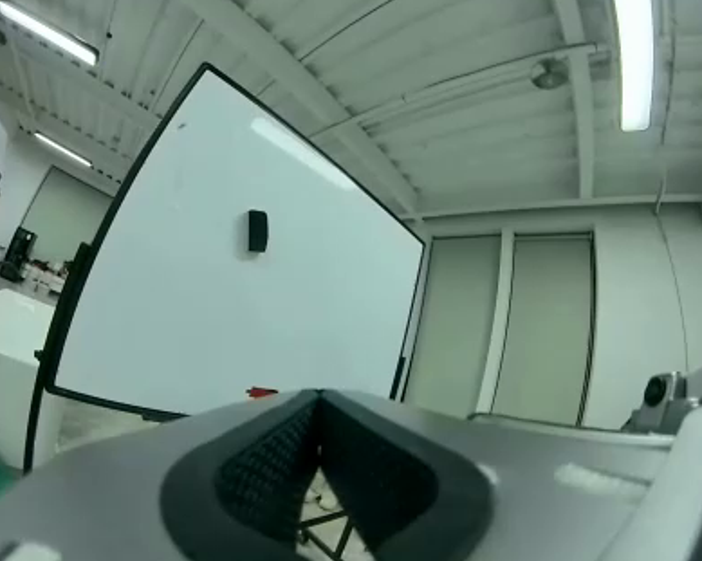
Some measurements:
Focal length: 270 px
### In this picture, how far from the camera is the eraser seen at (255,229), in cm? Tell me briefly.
From the viewpoint of this photo, the eraser seen at (255,229) is 60.6 cm away.

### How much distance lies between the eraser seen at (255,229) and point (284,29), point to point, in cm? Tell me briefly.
Going straight from the eraser seen at (255,229) to point (284,29) covers 151.1 cm.

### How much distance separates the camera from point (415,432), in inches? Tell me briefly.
Point (415,432) appears at a camera distance of 2.9 in.

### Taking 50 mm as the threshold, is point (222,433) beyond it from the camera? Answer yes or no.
Yes

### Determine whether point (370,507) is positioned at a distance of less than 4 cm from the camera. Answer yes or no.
No

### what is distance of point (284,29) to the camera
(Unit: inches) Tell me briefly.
Looking through the camera, point (284,29) is about 47.8 in away.

